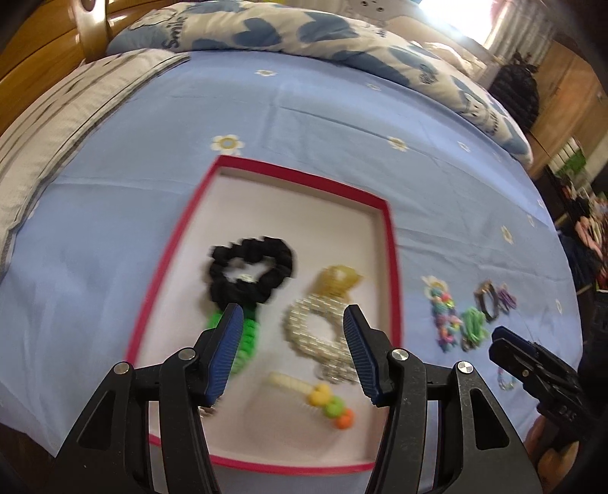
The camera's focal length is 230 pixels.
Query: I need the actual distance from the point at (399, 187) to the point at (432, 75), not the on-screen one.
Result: 68.6 cm
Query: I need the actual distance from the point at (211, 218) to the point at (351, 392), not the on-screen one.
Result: 21.5 cm
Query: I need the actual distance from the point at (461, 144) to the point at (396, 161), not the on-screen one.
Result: 40.1 cm
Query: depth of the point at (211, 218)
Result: 23.2 cm
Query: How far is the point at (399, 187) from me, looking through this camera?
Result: 32.8 cm
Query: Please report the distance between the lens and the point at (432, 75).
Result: 56.7 cm
